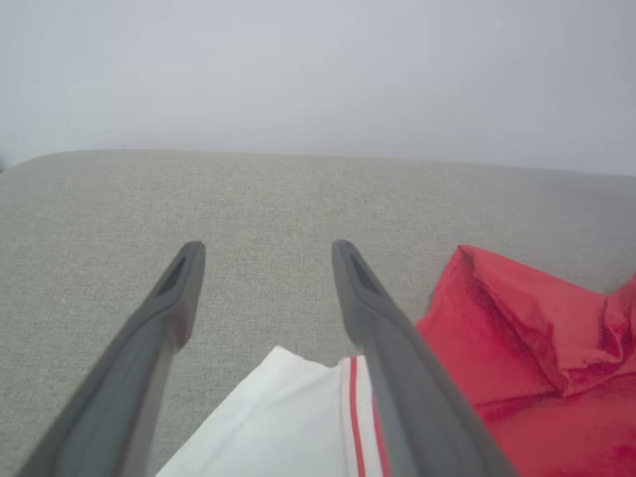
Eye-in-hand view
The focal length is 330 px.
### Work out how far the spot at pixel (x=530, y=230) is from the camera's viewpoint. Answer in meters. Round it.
About 0.35 m.

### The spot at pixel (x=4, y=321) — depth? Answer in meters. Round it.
About 0.20 m.

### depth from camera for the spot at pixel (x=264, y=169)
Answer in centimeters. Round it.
About 40 cm.

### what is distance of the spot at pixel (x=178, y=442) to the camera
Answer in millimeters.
About 171 mm.

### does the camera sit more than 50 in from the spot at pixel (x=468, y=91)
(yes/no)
No.

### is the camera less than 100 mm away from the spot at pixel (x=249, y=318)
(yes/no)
No.

